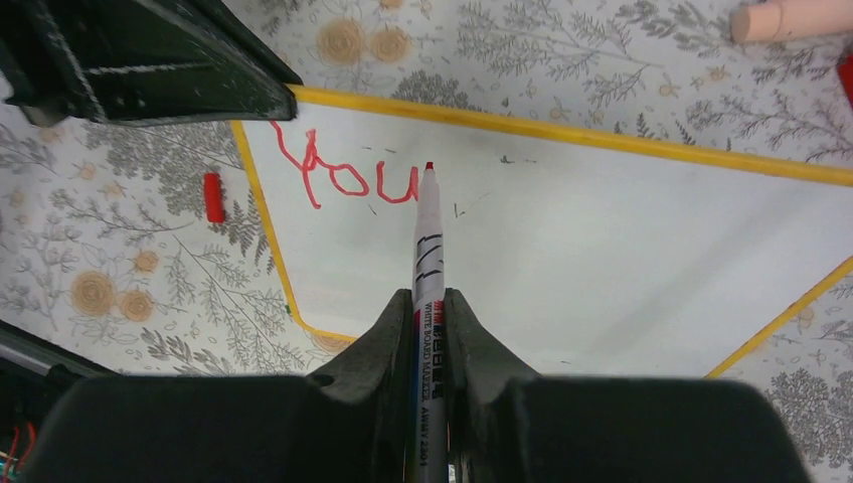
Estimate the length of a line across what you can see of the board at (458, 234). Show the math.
True size ≈ 28.5 cm
Endpoints: (263, 204), (809, 289)
Apparent size = √((809 − 263)² + (289 − 204)²) = 553 px
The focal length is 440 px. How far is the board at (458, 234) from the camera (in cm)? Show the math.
Depth = focal length × true size / apparent size = 440 × 28.5 / 553 = 22.7 cm
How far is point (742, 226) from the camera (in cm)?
19.4
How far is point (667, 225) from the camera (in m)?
0.202
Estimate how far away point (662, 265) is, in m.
0.222
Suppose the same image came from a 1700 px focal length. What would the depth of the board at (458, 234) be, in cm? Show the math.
Depth = focal length × true size / apparent size = 1700 × 28.5 / 553 = 87.6 cm
